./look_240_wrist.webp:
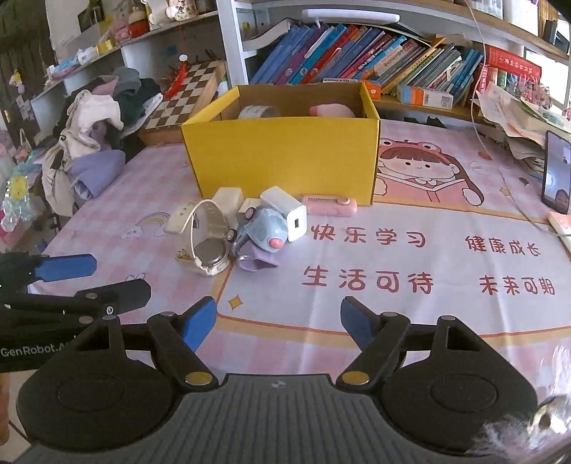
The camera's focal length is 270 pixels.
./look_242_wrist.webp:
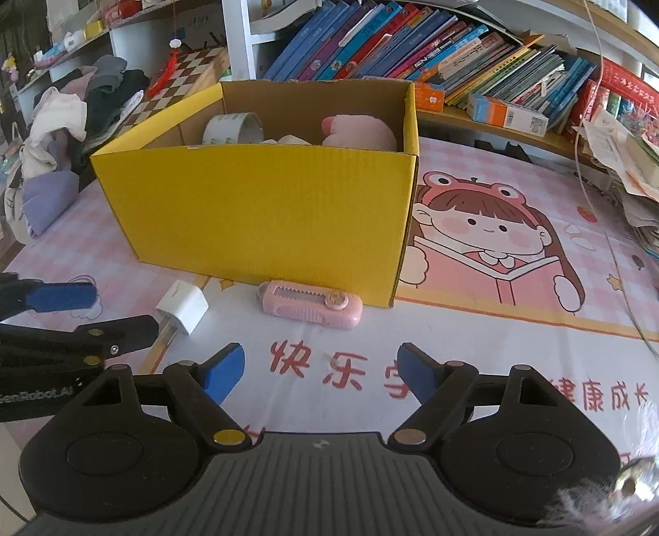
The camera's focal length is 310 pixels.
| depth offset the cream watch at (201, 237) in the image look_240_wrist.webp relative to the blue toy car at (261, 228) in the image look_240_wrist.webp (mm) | 55 |
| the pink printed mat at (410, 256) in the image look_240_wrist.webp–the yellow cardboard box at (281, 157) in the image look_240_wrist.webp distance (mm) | 186 |
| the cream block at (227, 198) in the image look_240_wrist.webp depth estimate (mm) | 307 |
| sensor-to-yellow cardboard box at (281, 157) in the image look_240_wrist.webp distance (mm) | 305 |
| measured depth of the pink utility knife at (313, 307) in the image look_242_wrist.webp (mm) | 206 |
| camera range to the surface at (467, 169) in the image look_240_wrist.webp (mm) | 381 |
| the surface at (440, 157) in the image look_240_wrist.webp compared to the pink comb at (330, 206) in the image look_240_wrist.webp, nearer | pink comb at (330, 206) in the image look_240_wrist.webp |
